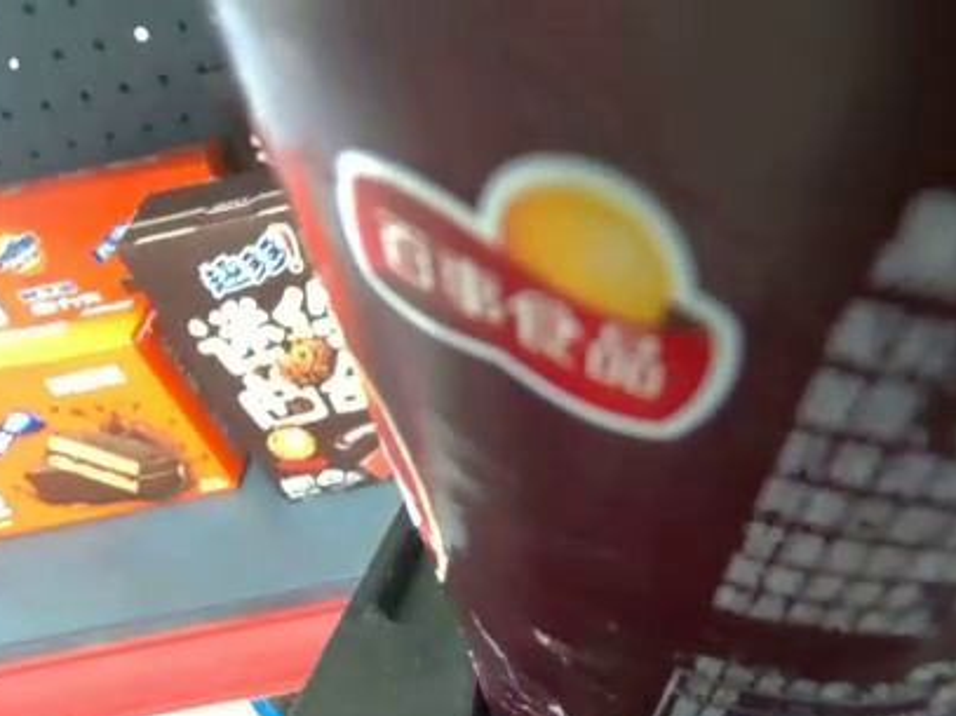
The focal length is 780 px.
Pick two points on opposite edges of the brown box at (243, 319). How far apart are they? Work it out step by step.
True size ≈ 14.5 cm
Opposite edges: (187, 189), (319, 492)
Size in pixels = √((319 − 187)² + (492 − 189)²) = 331 px
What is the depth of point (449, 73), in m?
0.031
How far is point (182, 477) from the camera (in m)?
0.381
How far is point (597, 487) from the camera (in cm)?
4.4
